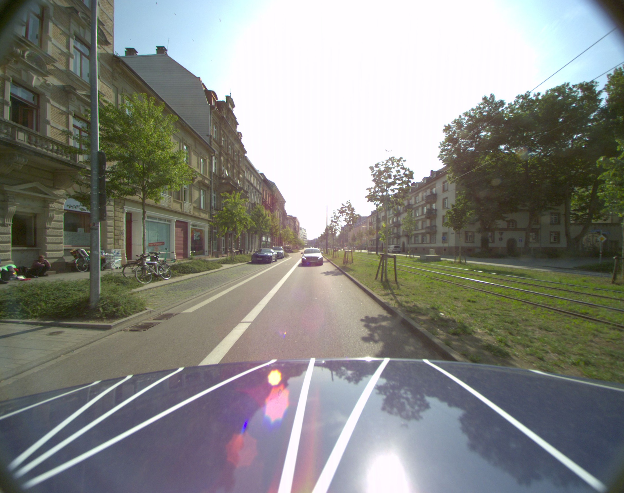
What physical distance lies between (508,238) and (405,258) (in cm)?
2484

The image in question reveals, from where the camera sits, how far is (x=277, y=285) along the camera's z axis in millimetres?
9720

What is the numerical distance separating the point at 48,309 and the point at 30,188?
7613 mm

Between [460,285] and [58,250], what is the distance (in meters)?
17.8

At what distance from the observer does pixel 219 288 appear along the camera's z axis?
8.99 meters

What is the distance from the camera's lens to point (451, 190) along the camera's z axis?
127 feet

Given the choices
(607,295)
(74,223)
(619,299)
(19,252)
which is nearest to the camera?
(619,299)

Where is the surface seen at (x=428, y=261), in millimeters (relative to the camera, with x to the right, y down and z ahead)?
(11731, 1242, 22248)

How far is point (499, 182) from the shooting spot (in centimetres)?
2678

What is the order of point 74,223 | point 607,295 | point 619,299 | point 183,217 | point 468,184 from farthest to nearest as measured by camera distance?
point 468,184
point 183,217
point 74,223
point 607,295
point 619,299

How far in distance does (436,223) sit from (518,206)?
13.9 meters

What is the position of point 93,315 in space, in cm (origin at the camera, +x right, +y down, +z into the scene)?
(-474, 144, 472)

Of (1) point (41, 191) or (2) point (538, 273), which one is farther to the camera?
(2) point (538, 273)

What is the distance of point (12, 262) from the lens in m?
8.67

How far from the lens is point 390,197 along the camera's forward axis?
8765 millimetres

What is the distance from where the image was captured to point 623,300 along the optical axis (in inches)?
261

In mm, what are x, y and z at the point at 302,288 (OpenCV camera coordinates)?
(-409, 1605, 8833)

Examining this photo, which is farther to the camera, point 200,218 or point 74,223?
point 200,218

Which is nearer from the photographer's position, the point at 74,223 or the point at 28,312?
the point at 28,312

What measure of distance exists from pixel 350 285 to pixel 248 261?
14137 millimetres

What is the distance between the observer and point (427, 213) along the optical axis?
4515 cm

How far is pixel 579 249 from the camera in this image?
3065cm

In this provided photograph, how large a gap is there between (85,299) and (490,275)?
16.4 meters
